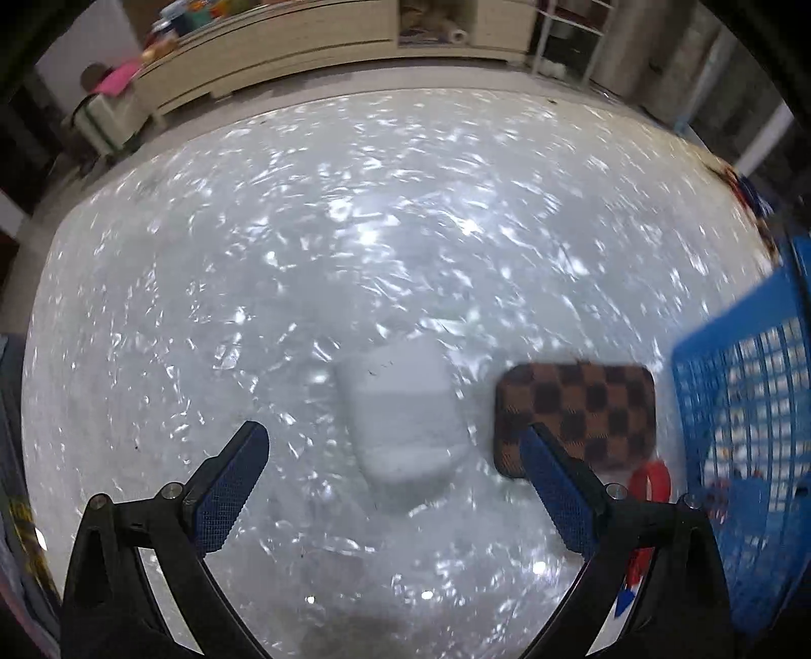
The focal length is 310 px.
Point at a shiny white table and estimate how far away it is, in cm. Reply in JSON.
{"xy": [284, 264], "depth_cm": 18.7}
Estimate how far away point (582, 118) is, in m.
0.242
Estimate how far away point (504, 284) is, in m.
0.182
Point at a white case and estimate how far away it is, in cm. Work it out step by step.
Pixel: (401, 418)
Endpoints: (353, 438), (460, 407)
Span in the image = √((460 − 353)² + (438 − 407)²) = 111 px
True span ≈ 5.1 cm
Depth = focal length × true span / span in the image = 310 × 5.1 / 111 = 14.2 cm
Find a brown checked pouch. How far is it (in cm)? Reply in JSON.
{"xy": [583, 406], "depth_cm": 14.1}
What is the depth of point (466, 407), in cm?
16.2
